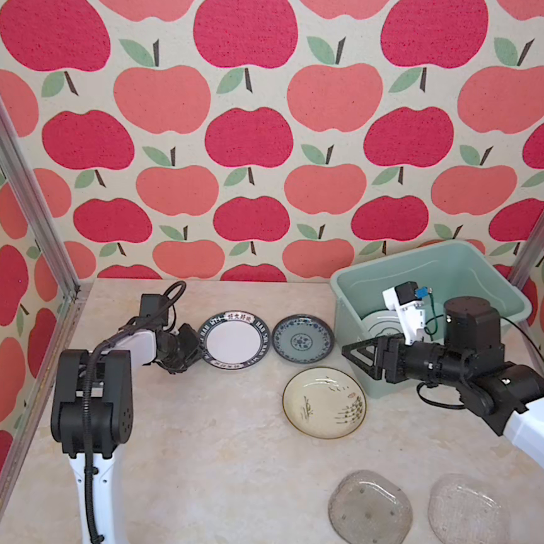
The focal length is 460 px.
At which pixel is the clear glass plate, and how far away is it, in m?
(468, 515), 0.857 m
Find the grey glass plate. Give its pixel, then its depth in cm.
(369, 512), 86.4 cm
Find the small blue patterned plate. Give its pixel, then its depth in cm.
(303, 339), 111.6 cm
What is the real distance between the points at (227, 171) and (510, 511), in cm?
89.0
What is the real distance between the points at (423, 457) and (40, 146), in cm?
102.1
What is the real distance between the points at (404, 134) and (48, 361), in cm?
98.2
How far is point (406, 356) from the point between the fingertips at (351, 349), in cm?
10.7
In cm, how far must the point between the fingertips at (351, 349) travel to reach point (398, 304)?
11.4
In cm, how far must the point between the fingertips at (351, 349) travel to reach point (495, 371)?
22.2
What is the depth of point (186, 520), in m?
0.86
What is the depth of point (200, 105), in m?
0.92
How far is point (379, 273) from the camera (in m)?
1.03
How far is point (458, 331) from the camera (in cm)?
60.0
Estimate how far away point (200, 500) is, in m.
0.88
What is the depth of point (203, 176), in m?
1.04
